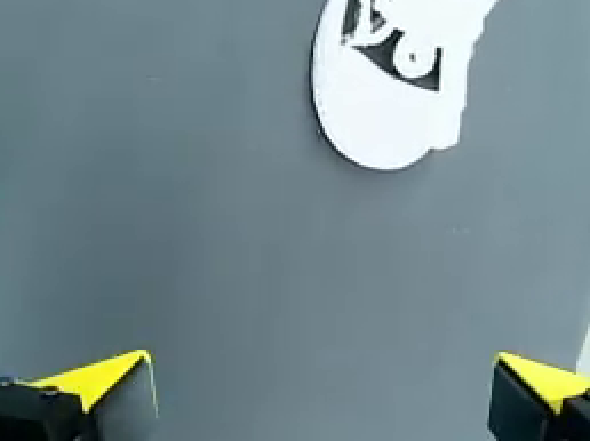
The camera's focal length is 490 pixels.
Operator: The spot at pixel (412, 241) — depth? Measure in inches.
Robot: Its depth is about 13.1 inches.
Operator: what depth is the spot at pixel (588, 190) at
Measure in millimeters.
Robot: Depth: 354 millimeters.
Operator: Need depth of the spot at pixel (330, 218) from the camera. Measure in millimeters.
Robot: 323 millimeters or so.
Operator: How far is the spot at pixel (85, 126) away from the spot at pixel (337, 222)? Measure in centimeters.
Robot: Estimated: 18.2 centimeters.
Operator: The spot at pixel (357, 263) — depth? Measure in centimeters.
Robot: 32.8 centimeters.
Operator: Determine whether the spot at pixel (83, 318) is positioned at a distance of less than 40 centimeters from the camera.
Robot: Yes
